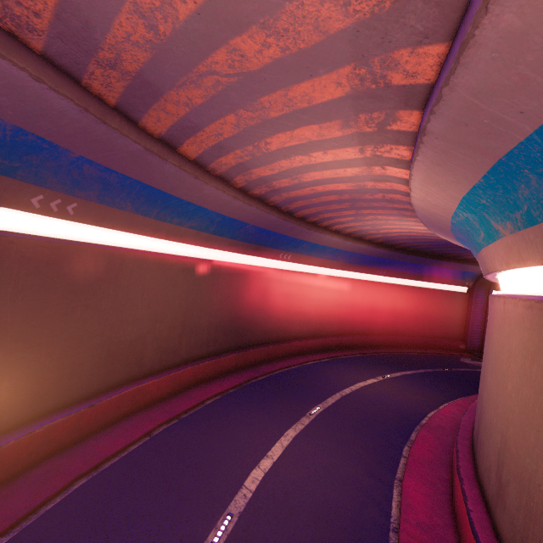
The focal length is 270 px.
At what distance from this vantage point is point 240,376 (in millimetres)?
18641

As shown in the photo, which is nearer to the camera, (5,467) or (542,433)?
(542,433)

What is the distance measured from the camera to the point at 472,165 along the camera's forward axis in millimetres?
6109

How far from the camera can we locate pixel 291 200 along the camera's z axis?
16.2 metres

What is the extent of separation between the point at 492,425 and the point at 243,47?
1241 cm

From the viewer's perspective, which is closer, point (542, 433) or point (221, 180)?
point (542, 433)

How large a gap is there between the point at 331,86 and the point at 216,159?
6051 mm

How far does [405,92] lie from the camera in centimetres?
575

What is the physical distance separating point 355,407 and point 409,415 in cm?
324

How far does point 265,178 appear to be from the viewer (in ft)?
42.7

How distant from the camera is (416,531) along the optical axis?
27.7 feet

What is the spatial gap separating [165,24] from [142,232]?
28.6 feet

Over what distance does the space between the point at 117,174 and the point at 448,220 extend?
41.2 feet

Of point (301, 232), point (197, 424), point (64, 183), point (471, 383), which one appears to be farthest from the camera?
point (471, 383)

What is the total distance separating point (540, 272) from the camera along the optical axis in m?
7.12

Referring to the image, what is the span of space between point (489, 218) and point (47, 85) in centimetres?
1147

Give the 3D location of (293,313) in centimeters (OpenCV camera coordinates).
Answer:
(200, 389, 2516)

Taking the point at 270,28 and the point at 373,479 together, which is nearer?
the point at 270,28

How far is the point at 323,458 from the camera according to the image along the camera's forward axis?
11484mm

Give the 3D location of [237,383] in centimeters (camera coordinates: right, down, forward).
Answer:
(-220, 719, 1738)

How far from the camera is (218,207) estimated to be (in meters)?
14.3

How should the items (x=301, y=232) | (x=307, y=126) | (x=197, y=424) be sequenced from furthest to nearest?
(x=301, y=232), (x=197, y=424), (x=307, y=126)

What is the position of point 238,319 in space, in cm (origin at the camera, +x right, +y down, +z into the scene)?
(-243, 356, 2017)
